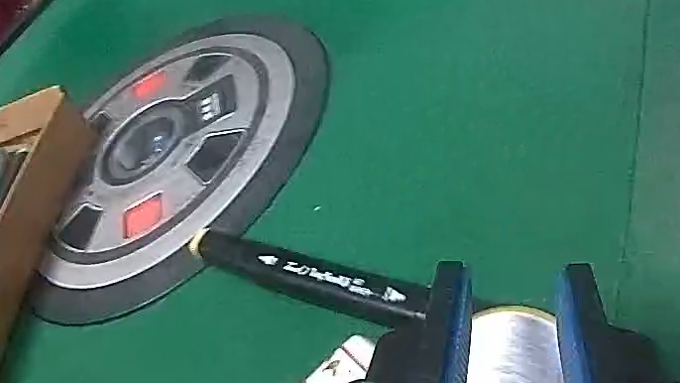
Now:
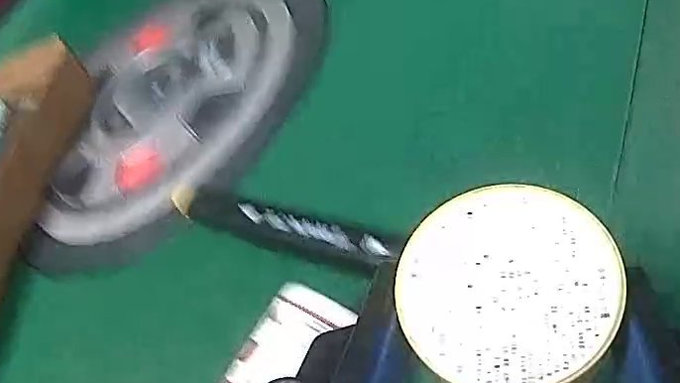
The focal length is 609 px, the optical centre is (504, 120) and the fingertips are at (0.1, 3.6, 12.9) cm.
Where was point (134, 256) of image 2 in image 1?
[144, 304]
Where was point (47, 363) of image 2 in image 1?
out of view
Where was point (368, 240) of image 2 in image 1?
[386, 289]
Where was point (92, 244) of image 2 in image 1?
[100, 292]
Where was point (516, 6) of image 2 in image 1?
[516, 52]
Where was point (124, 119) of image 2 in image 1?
[126, 167]
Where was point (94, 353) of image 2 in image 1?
out of view
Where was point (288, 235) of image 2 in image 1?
[306, 282]
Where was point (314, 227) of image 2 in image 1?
[330, 275]
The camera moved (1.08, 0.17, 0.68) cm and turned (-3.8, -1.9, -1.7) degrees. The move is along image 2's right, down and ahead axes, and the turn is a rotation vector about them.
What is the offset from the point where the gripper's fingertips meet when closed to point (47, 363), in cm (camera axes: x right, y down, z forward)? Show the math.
In image 1: out of view, so can't triangulate
Depth by eye: about 18.9 cm
Right of the camera: about -19.5 cm
Down from the camera: about 10.4 cm
Offset = (right, down, depth) - fingertips = (-19.5, 10.4, 18.9) - (0.1, 3.6, 12.9) = (-19.6, 6.8, 6.0) cm
Would the fingertips close on that exact spot? no
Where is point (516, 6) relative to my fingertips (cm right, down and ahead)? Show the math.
In image 1: (516, 52)
Lens distortion: small
With the camera's turn undone = (516, 52) rotated by (3.8, 1.9, 1.7) degrees = (539, 11)
Parallax in x = 539 - 516 = 23 px
Pixels from centre = 539 - 504 = 35 px
Depth = (focal length * move right - pixels from centre * move ahead) / parallax = (609 * 1.08 - 35 * 0.68) / 23 = (657.72 - 23.8) / 23 = 633.92 / 23 = 27.6 cm
Right of the camera = (x - centre x) * depth / focal length = (516 - 504) * 27.6 / 609 = 0.5 cm
Down from the camera = (y - centre y) * depth / focal length = (6 - 120) * 27.6 / 609 = -5.2 cm
Offset = (right, down, depth) - fingertips = (0.5, -5.2, 27.6) - (0.1, 3.6, 12.9) = (0.4, -8.8, 14.7) cm
Would the fingertips close on that exact spot? no
